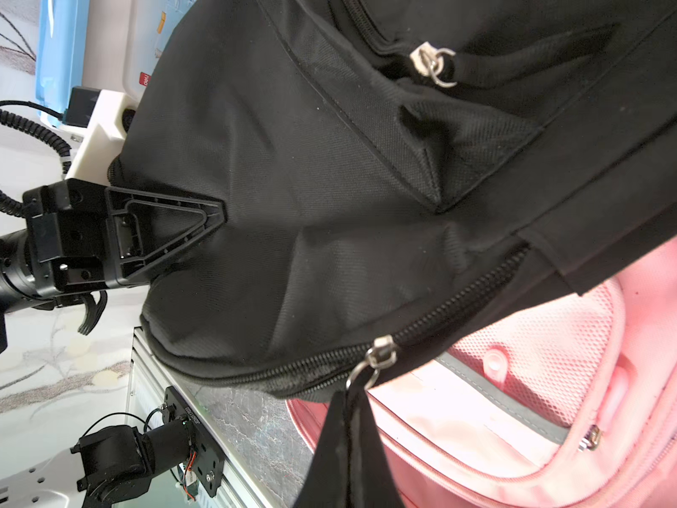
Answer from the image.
<question>How far does the surface at (245,103) lie from the point of view of this shot, in centimeters? Number only.</question>
<answer>18.1</answer>
<question>Estimate, in the real 3D scene, the distance from the surface at (245,103) to the surface at (355,215). (in centimeters) Number only.</question>
<answer>11.0</answer>
<question>What depth does the camera see the surface at (563,131) at, in centimeters? Number only.</question>
<answer>9.7</answer>
